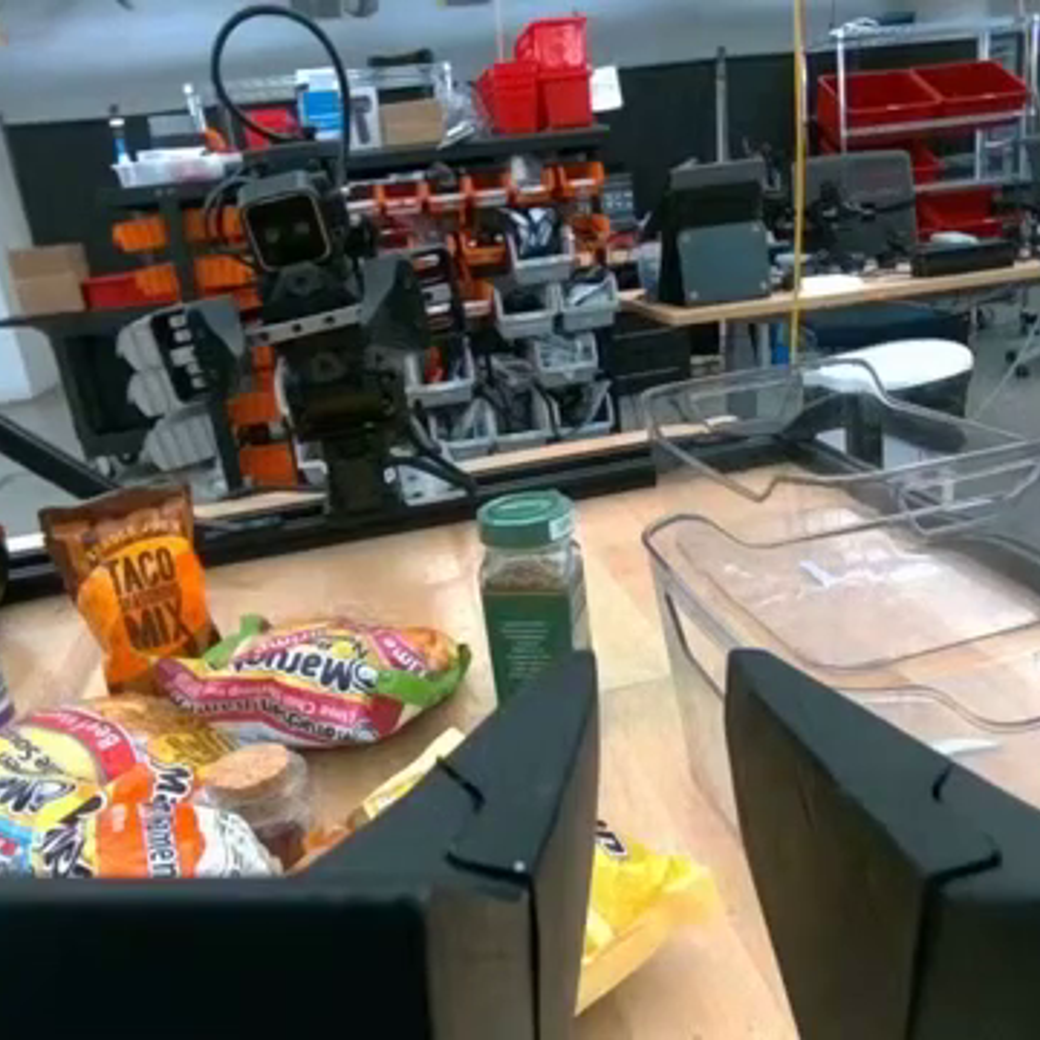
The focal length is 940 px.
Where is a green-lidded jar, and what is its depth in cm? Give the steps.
Location: (527, 587)
Opposite edges: (484, 600), (584, 591)
Apparent size = √((584 − 484)² + (600 − 591)²) = 100 px
Physical size ≈ 4.6 cm
Distance from the camera = focal length × physical size ÷ apparent size = 940 × 4.6 ÷ 100 = 43.2 cm
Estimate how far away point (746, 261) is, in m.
2.365
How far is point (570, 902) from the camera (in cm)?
7.3
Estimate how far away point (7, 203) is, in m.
4.049
